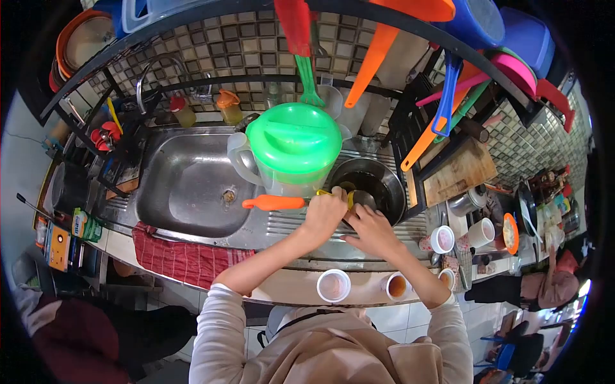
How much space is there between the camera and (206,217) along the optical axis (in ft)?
2.086

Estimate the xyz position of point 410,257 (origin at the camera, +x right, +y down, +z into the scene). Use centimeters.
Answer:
(20.4, 11.0, 31.1)

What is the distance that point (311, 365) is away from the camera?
0.169 metres

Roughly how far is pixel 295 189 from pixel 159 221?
0.550 metres

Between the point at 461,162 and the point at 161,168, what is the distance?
0.986m

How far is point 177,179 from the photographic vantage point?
67.6 centimetres

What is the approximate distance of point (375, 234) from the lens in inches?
13.44

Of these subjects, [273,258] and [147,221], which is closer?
[273,258]

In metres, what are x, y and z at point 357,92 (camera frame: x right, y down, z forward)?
(0.073, -0.134, 0.218)

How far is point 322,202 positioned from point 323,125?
0.436 ft

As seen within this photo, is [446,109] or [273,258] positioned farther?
[273,258]

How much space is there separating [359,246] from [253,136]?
10.95 inches

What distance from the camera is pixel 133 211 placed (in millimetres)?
512

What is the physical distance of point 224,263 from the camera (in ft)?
1.509

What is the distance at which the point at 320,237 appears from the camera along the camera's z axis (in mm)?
325

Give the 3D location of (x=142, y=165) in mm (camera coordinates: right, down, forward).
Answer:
(-610, -124, 577)

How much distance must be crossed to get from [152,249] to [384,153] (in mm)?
810

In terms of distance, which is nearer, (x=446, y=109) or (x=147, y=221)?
(x=446, y=109)

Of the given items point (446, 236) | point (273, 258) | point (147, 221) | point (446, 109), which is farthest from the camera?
point (147, 221)

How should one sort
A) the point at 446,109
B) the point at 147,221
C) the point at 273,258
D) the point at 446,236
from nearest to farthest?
the point at 446,109 < the point at 273,258 < the point at 446,236 < the point at 147,221

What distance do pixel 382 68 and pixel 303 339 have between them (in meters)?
0.597

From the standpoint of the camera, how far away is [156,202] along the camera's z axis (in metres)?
0.604

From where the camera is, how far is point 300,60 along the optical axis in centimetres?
44.8
